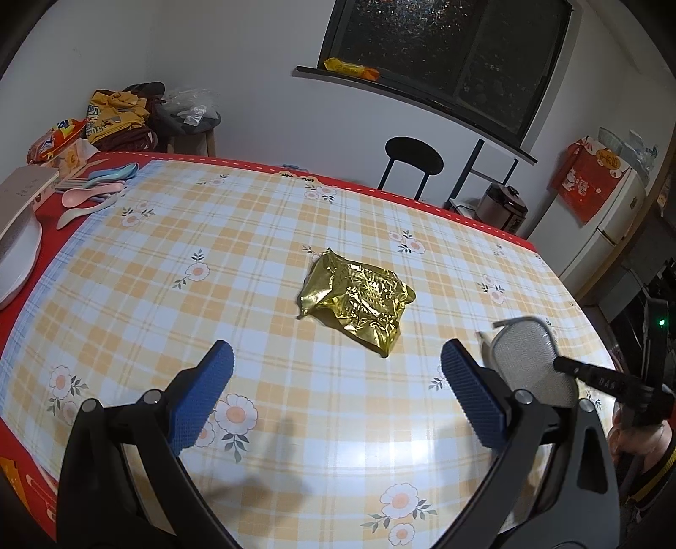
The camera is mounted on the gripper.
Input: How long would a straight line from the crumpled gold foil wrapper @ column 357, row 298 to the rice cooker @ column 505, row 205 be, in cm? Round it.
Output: Approximately 125 centimeters.
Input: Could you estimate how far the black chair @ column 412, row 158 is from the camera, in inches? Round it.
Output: Roughly 38 inches.
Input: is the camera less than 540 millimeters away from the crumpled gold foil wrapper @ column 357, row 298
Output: Yes
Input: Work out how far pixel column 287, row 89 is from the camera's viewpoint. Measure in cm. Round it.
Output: Roughly 95 centimeters from the viewpoint.
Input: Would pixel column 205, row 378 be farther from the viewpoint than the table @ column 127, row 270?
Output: No
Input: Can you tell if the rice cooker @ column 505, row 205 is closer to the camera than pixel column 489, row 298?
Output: No
